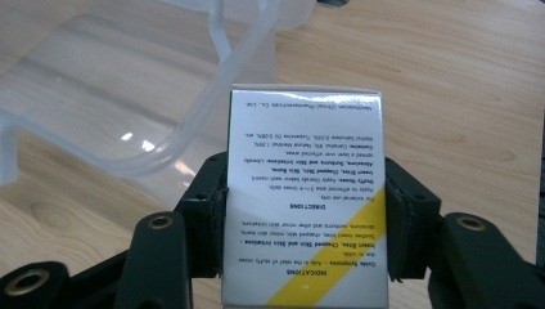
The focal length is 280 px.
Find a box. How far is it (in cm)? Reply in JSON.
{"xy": [305, 250], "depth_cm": 7.9}
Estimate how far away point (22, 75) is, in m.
0.325
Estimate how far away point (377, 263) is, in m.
0.078
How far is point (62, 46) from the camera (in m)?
0.343
